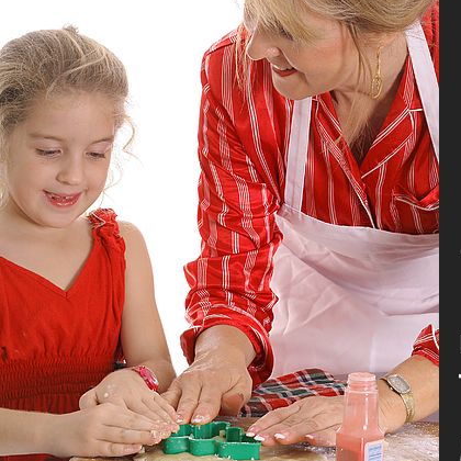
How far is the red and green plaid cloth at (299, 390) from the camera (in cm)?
193.7
